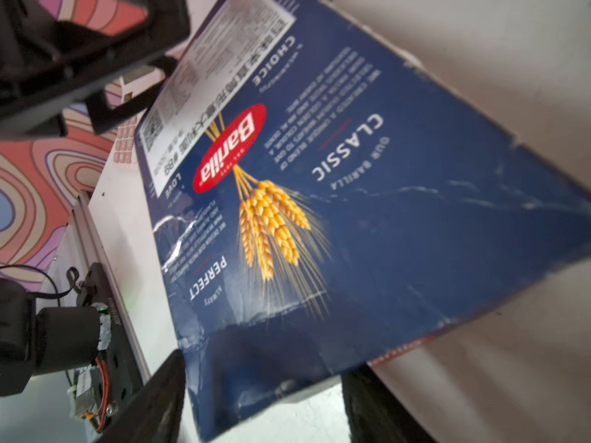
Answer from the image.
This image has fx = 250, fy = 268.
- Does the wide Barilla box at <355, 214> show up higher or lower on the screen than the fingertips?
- Higher
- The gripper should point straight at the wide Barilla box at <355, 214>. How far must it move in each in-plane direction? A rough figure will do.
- Right: 31 millimeters and up: 53 millimeters
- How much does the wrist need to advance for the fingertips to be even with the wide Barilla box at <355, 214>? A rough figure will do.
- 13 millimeters
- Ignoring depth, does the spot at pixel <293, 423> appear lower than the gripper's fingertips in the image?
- Yes
